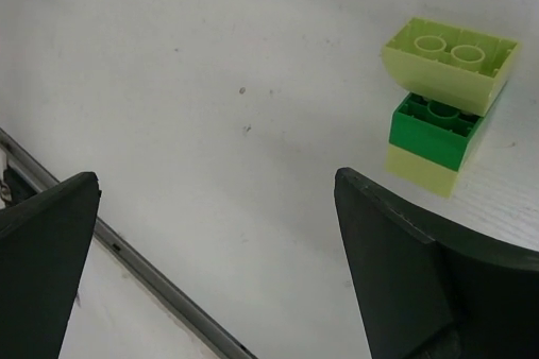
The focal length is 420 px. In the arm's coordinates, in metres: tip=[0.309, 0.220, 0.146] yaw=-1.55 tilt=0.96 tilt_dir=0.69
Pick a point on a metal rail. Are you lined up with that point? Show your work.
Metal rail: at (220, 341)
Going straight down, the gripper lands at: (362, 128)
Error right in the image ~ -0.127 m
Error up in the image ~ -0.208 m
Image right, in the arm's axes = (cos(yaw), sin(yaw)) = (cos(-1.55), sin(-1.55)) = (0.021, -1.000)
Image up, in the arm's axes = (-sin(yaw), cos(yaw)) = (1.000, 0.021)
Move = error right * image right + error up * image up = -0.127 * (0.021, -1.000) + (-0.208) * (1.000, 0.021) = (-0.211, 0.123) m
Goal = tip + move = (0.309, 0.220) + (-0.211, 0.123) = (0.098, 0.343) m
Distance to move = sqrt((-0.211)**2 + 0.123**2) = 0.244 m
Lined up (within 0.02 m)? 0.244 >= 0.02, so no
